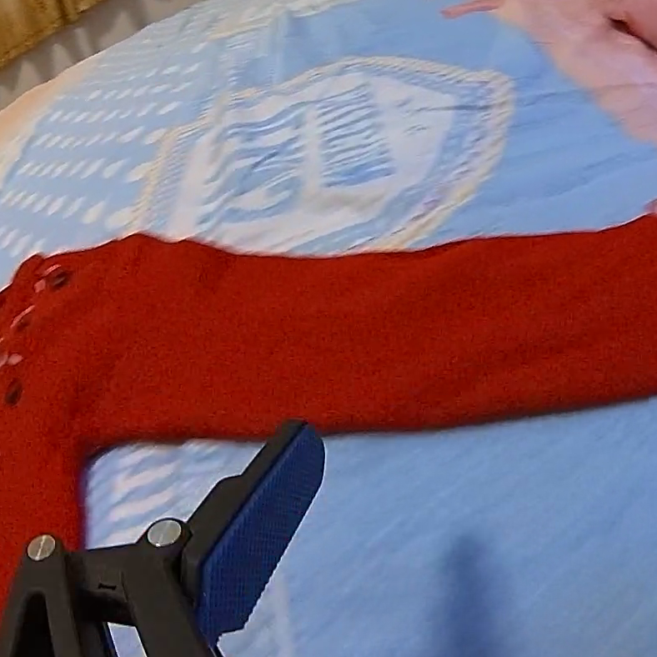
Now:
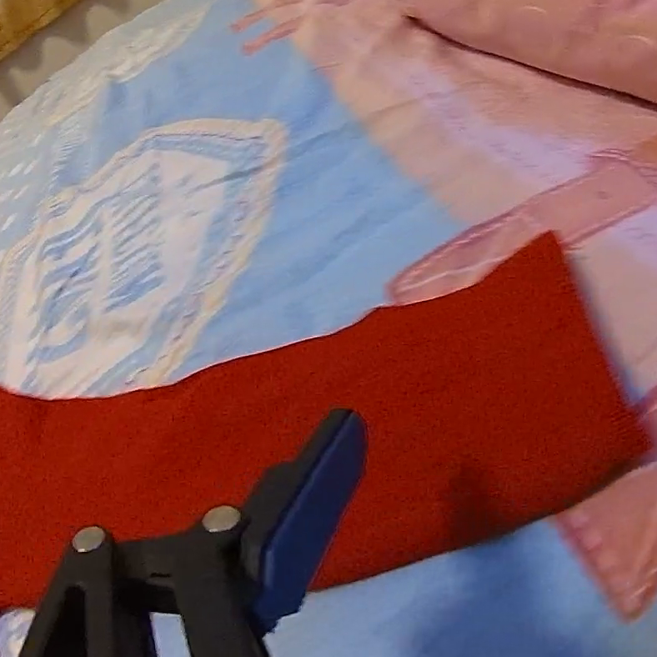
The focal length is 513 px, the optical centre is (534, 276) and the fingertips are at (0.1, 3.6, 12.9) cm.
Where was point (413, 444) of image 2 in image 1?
out of view
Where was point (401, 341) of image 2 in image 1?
out of view
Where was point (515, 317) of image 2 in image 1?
out of view
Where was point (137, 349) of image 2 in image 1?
[365, 221]
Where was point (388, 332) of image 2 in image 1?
out of view
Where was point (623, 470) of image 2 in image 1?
out of view
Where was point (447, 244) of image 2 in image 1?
out of view
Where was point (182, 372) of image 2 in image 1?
[429, 242]
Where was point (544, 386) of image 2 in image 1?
out of view
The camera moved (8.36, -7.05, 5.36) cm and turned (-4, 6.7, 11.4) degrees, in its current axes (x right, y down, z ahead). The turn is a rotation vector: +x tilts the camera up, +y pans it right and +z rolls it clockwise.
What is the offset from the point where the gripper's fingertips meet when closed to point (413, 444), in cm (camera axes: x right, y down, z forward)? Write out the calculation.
Same point in image 1: out of view, so can't triangulate
Depth by eye ≈ 16.2 cm
Right of the camera ≈ -4.1 cm
Down from the camera ≈ 5.7 cm
From the fingertips = (right, down, depth) - fingertips = (-4.1, 5.7, 16.2) - (0.1, 3.6, 12.9) = (-4.2, 2.1, 3.3) cm
Would the fingertips close on that exact spot? no
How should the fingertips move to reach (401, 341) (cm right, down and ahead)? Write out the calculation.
Same point in image 1: out of view, so can't triangulate
Depth by eye ≈ 19.7 cm
Right of the camera = (x - centre x) × depth / focal length = (401 - 534) × 19.7 / 513 = -5.1 cm
Down from the camera = (y - centre y) × depth / focal length = (341 - 276) × 19.7 / 513 = 2.5 cm
From the fingertips = (right, down, depth) - fingertips = (-5.1, 2.5, 19.7) - (0.1, 3.6, 12.9) = (-5.2, -1.1, 6.8) cm
Would the fingertips close on that exact spot? no
